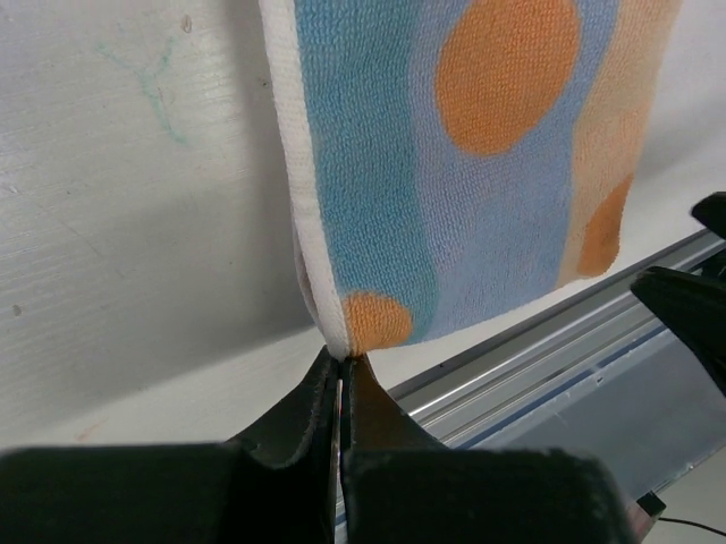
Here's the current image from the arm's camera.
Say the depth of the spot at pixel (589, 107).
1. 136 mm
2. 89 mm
1

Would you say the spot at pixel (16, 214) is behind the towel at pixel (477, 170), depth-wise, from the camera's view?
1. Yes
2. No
2

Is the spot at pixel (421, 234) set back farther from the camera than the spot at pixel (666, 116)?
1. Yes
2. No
2

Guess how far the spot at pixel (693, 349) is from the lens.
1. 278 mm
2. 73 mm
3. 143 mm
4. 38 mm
3

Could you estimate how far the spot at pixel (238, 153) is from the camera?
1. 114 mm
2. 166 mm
1

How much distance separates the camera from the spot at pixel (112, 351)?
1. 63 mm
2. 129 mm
2

